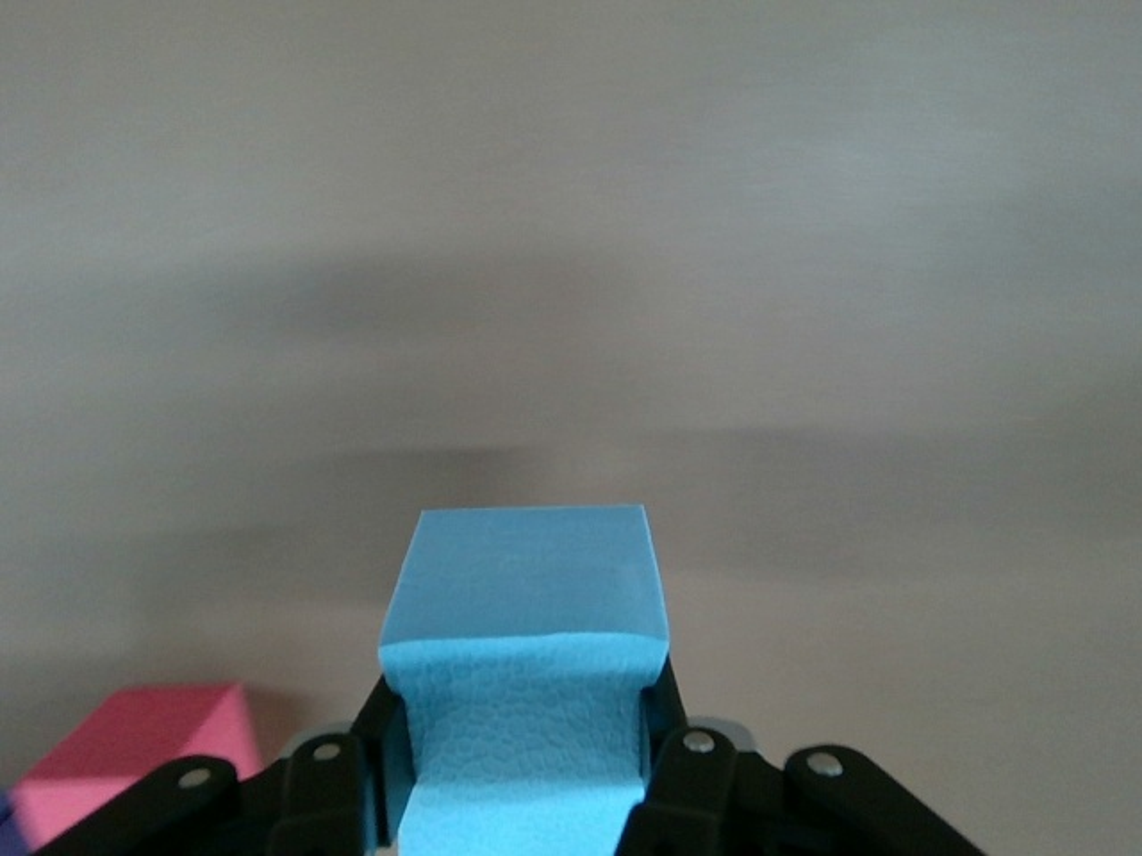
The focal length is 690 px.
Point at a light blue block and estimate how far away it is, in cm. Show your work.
Pixel: (525, 637)
Opposite edges: (389, 681), (652, 681)
Size in the image = 652 - 389 = 263 px
Actual size: about 5.0 cm
Distance from the camera = focal length * actual size / size in the image = 690 * 5.0 / 263 = 13.1 cm
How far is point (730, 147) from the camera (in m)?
0.254
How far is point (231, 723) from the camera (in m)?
0.319
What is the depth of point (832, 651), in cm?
30.8
